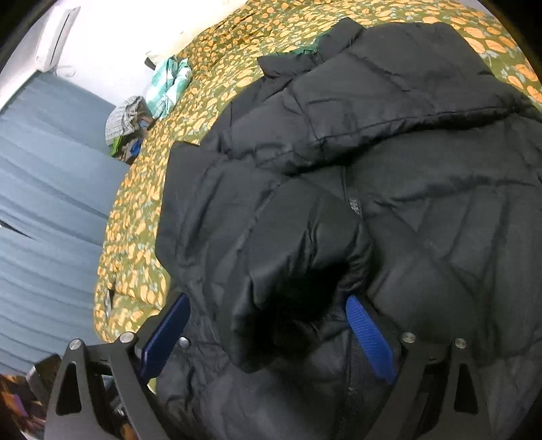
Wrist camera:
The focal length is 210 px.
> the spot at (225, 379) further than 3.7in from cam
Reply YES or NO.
YES
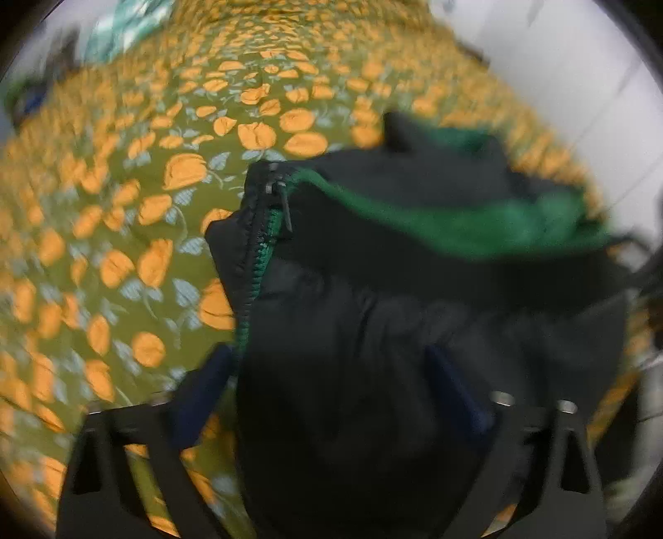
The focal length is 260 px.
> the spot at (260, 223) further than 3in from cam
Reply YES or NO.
YES
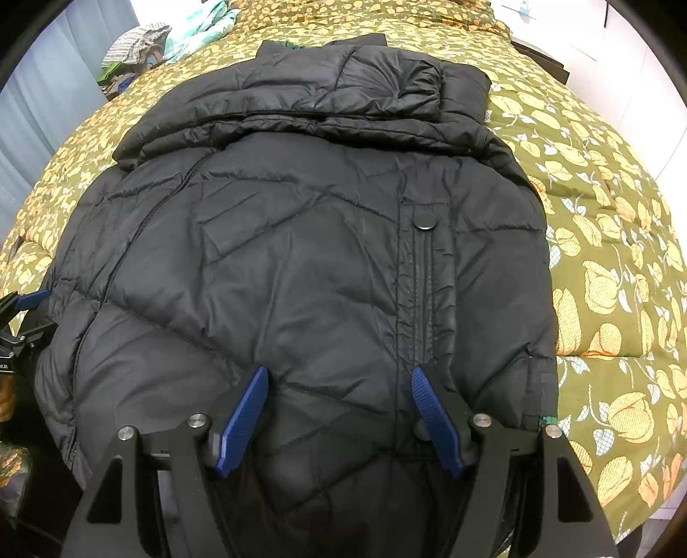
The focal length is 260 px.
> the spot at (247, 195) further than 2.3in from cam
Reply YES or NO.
YES
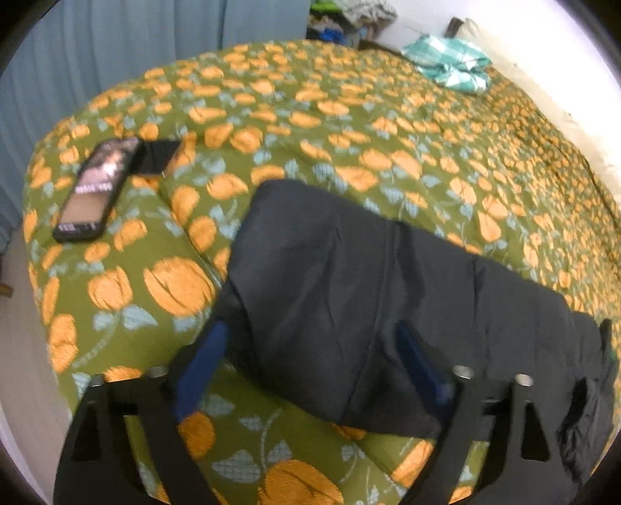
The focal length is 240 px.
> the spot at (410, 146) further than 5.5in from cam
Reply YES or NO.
YES
